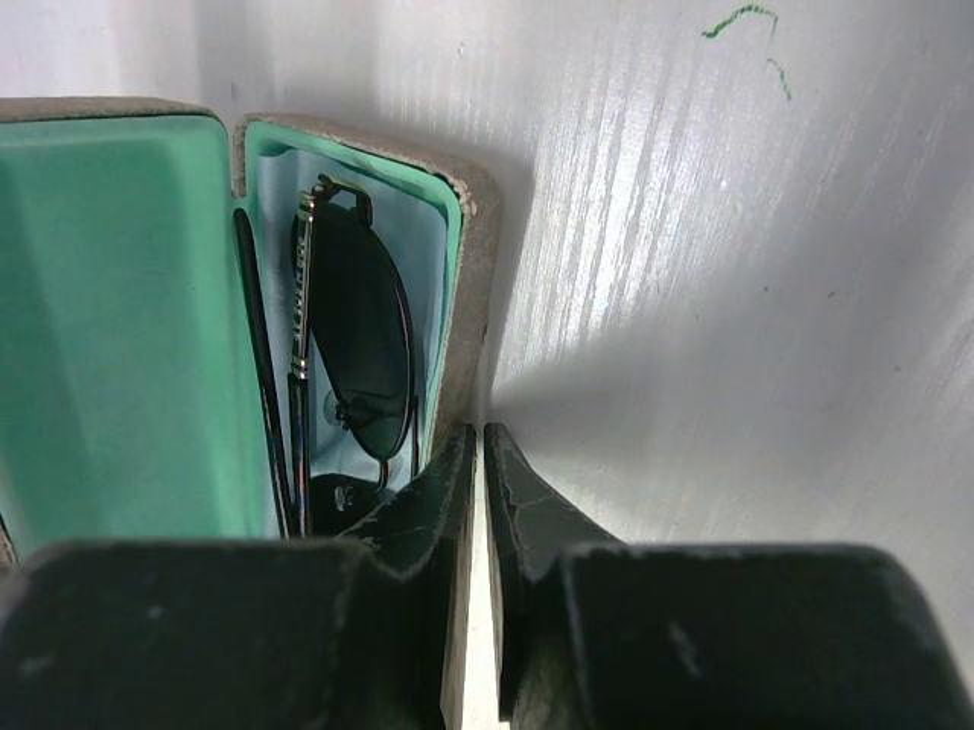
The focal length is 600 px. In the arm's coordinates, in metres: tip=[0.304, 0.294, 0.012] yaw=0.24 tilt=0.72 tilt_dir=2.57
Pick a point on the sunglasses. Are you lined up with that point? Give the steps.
Sunglasses: pixel (358, 350)
Spot straight below the gripper: (481, 432)
Offset right in the image: about -0.024 m
Offset up in the image: about 0.022 m
Image right, in the arm's axes = (cos(yaw), sin(yaw)) = (cos(0.24), sin(0.24)) = (0.971, 0.238)
Image up, in the arm's axes = (-sin(yaw), cos(yaw)) = (-0.238, 0.971)
Move = offset right * image right + offset up * image up = -0.024 * (0.971, 0.238) + 0.022 * (-0.238, 0.971) = (-0.029, 0.016) m
New position = tip + move = (0.304, 0.294) + (-0.029, 0.016) = (0.275, 0.310) m
Distance to move = sqrt((-0.029)^2 + 0.016^2) = 0.033 m
Lined up (within 0.02 m)? 0.033 >= 0.02, so no
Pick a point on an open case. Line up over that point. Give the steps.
Open case: pixel (475, 257)
Spot straight below the gripper: (481, 432)
Offset right in the image: about 0.006 m
Offset up in the image: about 0.047 m
Image right, in the arm's axes = (cos(yaw), sin(yaw)) = (cos(0.24), sin(0.24)) = (0.971, 0.238)
Image up, in the arm's axes = (-sin(yaw), cos(yaw)) = (-0.238, 0.971)
Move = offset right * image right + offset up * image up = 0.006 * (0.971, 0.238) + 0.047 * (-0.238, 0.971) = (-0.005, 0.047) m
New position = tip + move = (0.304, 0.294) + (-0.005, 0.047) = (0.299, 0.341) m
Distance to move = sqrt((-0.005)^2 + 0.047^2) = 0.047 m
Lined up before moving (within 0.02 m)? 0.047 >= 0.02, so no
